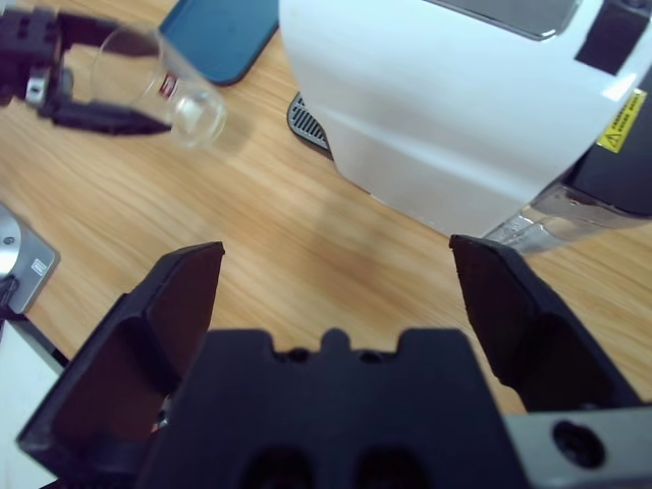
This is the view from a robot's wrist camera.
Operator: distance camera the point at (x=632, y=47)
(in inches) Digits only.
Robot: 4.8
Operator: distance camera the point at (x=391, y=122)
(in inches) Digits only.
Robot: 8.2
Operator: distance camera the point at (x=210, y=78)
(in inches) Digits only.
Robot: 16.4
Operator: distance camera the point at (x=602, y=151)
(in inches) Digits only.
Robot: 6.6
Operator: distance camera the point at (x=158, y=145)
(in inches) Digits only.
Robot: 16.6
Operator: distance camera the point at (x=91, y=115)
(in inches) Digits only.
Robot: 9.4
